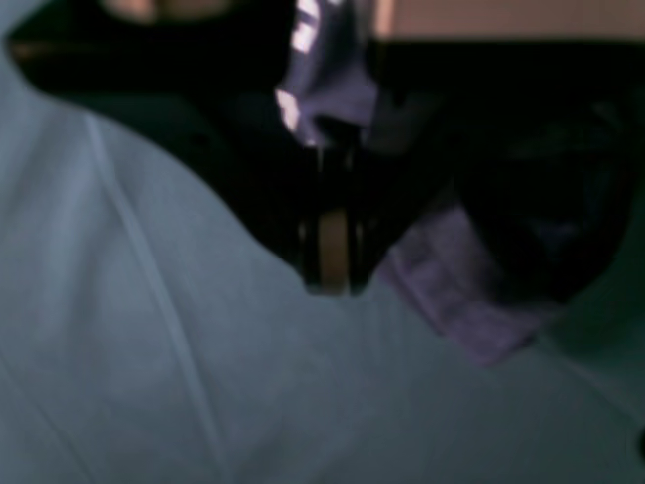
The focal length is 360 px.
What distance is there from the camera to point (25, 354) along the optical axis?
10.46 inches

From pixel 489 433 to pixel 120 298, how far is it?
28.9 centimetres

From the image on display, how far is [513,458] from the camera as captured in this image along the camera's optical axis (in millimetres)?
282

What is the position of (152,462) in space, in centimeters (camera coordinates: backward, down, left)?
(-28.9, 17.3, 13.4)

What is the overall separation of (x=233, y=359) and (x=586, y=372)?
0.839ft

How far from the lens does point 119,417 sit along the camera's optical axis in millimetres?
278

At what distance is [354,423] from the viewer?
277mm

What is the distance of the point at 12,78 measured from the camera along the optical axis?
218 millimetres

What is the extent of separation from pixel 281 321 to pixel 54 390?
0.178m

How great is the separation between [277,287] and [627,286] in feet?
0.774

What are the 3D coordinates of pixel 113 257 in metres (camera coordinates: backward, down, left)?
(-0.246, 0.011, 0.141)

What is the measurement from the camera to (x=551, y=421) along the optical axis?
273 mm

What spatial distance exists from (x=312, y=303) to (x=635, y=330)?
22.6cm

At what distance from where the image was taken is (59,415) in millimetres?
279

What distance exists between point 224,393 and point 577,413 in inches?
10.40

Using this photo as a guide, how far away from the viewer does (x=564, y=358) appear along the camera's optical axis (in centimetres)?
25.9

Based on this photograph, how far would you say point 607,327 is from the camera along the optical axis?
0.251 m

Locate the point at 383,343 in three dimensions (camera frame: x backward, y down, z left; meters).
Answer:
(-0.259, 0.073, -0.045)
